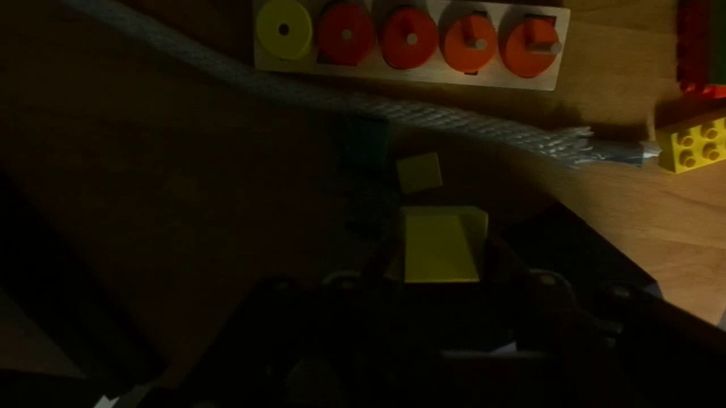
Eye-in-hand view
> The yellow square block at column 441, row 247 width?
About 31 mm.
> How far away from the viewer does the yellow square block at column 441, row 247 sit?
About 158 mm.
